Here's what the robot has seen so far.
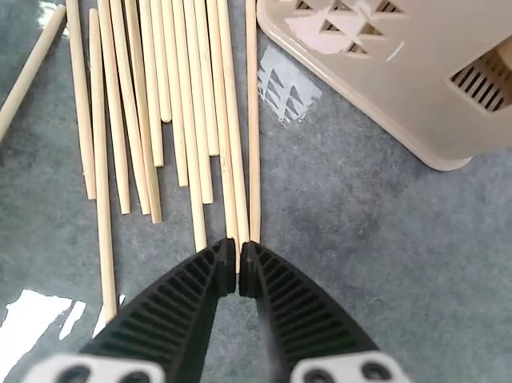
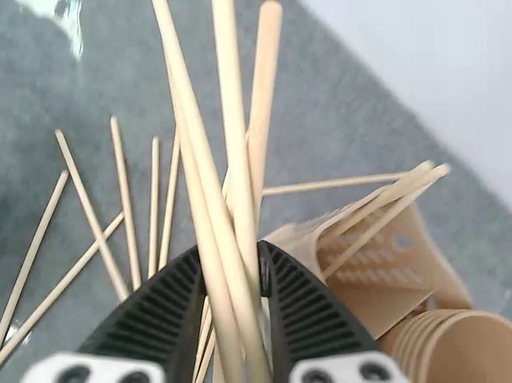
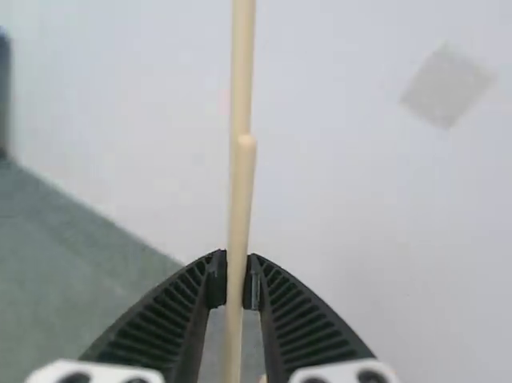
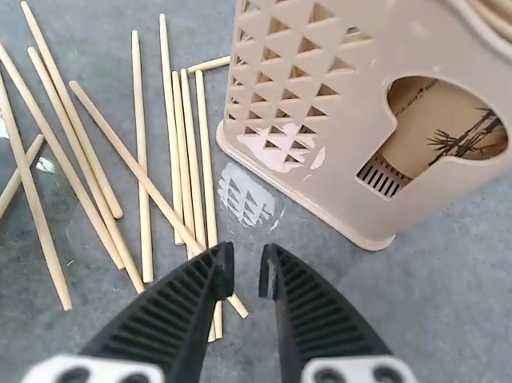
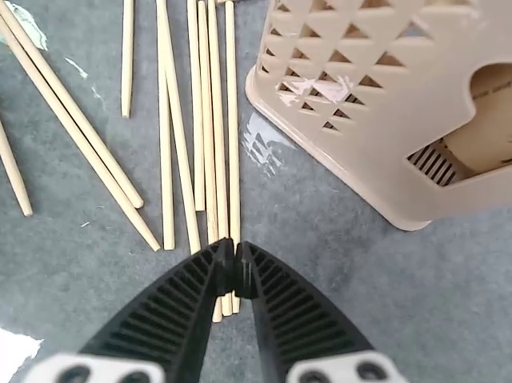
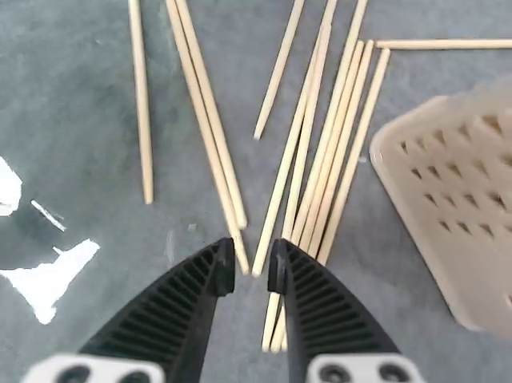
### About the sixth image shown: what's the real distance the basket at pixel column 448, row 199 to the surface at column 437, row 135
I get 3.6 cm.

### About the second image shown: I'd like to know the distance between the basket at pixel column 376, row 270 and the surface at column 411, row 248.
Around 4.6 cm.

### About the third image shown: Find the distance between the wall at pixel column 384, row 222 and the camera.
Its depth is about 41.1 cm.

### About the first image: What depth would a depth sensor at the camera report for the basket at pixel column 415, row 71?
About 15.1 cm from the camera.

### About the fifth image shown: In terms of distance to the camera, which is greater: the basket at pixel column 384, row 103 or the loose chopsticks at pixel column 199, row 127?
It's the loose chopsticks.

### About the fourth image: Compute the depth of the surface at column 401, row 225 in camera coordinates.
Its depth is about 20.9 cm.

